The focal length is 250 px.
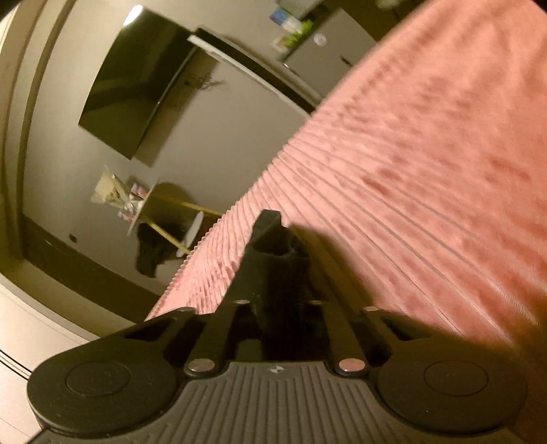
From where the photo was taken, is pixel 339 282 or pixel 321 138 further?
pixel 321 138

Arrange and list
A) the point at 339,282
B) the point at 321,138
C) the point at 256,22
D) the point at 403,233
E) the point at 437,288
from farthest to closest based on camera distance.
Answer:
1. the point at 256,22
2. the point at 321,138
3. the point at 339,282
4. the point at 403,233
5. the point at 437,288

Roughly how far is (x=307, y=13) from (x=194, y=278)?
135.3 cm

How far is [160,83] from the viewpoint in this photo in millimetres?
1349

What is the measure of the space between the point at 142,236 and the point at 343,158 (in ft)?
6.823

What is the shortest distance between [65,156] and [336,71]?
221.9 cm

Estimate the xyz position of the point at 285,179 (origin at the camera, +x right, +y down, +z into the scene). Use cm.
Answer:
(1.1, -6.5, 31.4)

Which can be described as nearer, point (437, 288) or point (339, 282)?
point (437, 288)

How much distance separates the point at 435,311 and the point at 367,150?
0.494ft

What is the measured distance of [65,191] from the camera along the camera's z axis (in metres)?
1.834

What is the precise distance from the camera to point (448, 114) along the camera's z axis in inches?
5.71

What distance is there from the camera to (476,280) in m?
0.094

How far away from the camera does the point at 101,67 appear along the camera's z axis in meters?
1.184

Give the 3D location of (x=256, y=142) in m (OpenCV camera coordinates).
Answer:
(-0.146, -0.640, 1.750)

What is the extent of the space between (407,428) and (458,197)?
5.05 inches

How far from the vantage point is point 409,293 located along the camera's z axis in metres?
0.123

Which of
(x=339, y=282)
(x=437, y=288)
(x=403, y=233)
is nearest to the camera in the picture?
(x=437, y=288)

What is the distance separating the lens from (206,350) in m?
0.063

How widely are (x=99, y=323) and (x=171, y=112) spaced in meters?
2.875

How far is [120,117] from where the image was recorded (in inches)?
57.07

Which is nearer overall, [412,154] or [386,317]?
[386,317]

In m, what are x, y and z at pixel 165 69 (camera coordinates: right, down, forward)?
(-0.707, -1.041, 1.295)

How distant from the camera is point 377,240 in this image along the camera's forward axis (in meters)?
0.158
